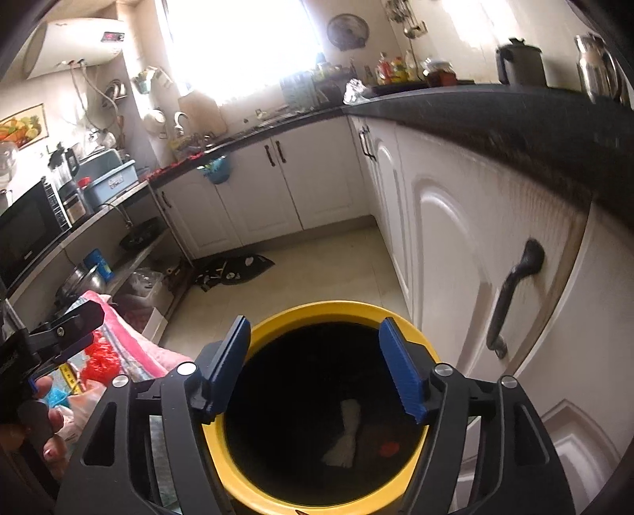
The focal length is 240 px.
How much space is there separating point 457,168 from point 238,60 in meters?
1.978

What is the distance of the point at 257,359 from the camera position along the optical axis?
0.308m

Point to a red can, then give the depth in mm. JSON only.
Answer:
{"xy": [388, 448], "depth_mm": 275}

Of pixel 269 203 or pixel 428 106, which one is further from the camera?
pixel 269 203

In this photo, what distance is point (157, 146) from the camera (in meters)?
1.440

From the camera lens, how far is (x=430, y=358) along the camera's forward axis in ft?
0.268

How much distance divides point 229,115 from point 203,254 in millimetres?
1081

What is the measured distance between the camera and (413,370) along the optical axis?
0.075 m

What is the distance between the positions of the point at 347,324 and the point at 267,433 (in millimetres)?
210

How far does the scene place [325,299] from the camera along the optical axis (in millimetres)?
1093

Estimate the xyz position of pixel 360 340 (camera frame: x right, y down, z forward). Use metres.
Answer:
(0.061, 0.107, 0.309)

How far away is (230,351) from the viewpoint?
0.089 metres

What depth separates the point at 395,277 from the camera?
1.060 m

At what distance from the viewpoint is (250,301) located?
123.7cm

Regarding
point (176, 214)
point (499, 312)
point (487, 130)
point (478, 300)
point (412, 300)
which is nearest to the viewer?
point (487, 130)

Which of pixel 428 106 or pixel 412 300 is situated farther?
pixel 412 300

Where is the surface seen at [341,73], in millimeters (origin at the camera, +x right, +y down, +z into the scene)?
(174, -1247, 1260)

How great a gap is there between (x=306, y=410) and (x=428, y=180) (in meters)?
0.411
